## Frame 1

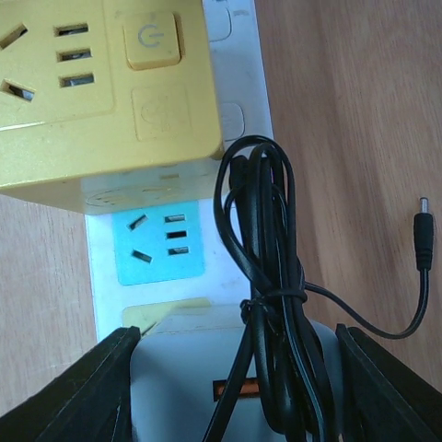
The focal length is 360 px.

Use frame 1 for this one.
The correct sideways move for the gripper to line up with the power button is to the left.
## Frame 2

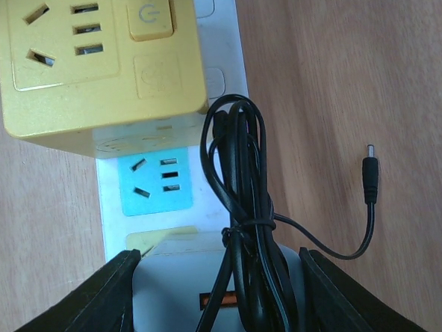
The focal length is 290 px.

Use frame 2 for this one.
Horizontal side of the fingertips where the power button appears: left
